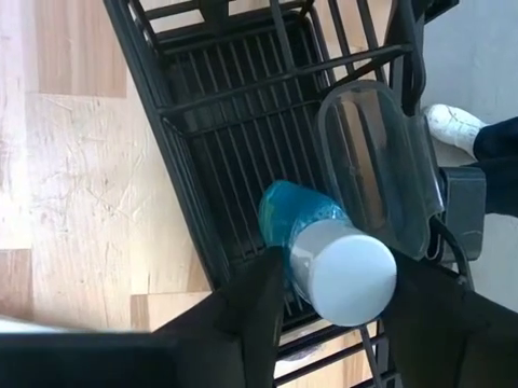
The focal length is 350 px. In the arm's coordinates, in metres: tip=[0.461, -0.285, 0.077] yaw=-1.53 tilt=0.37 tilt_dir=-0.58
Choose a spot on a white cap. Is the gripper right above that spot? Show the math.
White cap: at (343, 279)
Spot straight below the gripper: (332, 258)
Gap right in the picture ≈ -0.007 m (measured in the arm's xy plane; from this camera angle, the point appears right of the landing spot)
Gap up in the picture ≈ 0.001 m
Picture right, in the arm's axes = (cos(yaw), sin(yaw)) = (cos(-1.53), sin(-1.53)) = (0.041, -0.999)
Picture up, in the arm's axes = (-sin(yaw), cos(yaw)) = (0.999, 0.041)
Move = gap right × picture right + gap up × picture up = -0.007 × (0.041, -0.999) + 0.001 × (0.999, 0.041) = (0.001, 0.007) m
New position = tip + move = (0.461, -0.285) + (0.001, 0.007) = (0.462, -0.278) m
Length of the move = √(0.001² + 0.007²) = 0.007 m
Lined up (within 0.02 m)? 0.007 < 0.02, so yes
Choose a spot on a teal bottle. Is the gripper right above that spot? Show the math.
Teal bottle: at (282, 210)
Spot straight below the gripper: (332, 258)
Gap right in the picture ≈ -0.013 m
Gap up in the picture ≈ 0.014 m
Picture right, in the arm's axes = (cos(yaw), sin(yaw)) = (cos(-1.53), sin(-1.53)) = (0.041, -0.999)
Picture up, in the arm's axes = (-sin(yaw), cos(yaw)) = (0.999, 0.041)
Move = gap right × picture right + gap up × picture up = -0.013 × (0.041, -0.999) + 0.014 × (0.999, 0.041) = (0.013, 0.014) m
New position = tip + move = (0.461, -0.285) + (0.013, 0.014) = (0.474, -0.271) m
Length of the move = √(0.013² + 0.014²) = 0.019 m
Lined up (within 0.02 m)? 0.019 < 0.02, so yes
